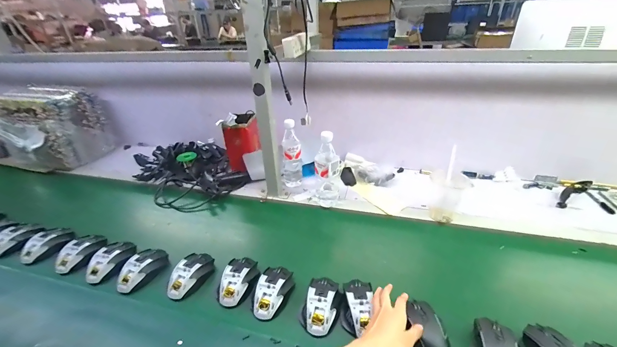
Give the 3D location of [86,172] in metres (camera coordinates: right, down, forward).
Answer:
(-0.960, -0.003, 1.194)

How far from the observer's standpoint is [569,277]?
0.71 m

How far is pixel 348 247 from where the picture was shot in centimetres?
81.8

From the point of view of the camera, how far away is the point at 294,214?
0.82 metres

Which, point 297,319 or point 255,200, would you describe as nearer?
point 297,319

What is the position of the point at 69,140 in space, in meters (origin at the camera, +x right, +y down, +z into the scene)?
(-0.947, -0.129, 1.095)

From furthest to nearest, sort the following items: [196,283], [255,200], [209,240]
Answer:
[255,200]
[209,240]
[196,283]

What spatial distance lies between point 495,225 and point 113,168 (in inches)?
57.79

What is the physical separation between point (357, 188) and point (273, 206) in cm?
27.9

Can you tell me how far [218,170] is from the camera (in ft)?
3.38

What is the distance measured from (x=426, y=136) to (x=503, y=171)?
0.888 ft

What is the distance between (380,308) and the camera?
47.6cm

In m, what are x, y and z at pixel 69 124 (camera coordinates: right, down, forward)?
(-0.944, -0.192, 1.090)

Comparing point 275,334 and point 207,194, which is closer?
point 275,334

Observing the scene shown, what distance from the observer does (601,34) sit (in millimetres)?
809

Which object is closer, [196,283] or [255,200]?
[196,283]

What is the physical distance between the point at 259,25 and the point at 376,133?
0.53 meters

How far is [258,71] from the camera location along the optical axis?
68.3cm

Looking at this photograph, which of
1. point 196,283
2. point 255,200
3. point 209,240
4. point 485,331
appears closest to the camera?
point 485,331

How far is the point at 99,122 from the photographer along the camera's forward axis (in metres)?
1.18

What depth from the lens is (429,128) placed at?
92.7 centimetres

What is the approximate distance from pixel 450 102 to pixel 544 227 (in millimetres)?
430

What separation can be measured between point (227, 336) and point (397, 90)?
81.3cm
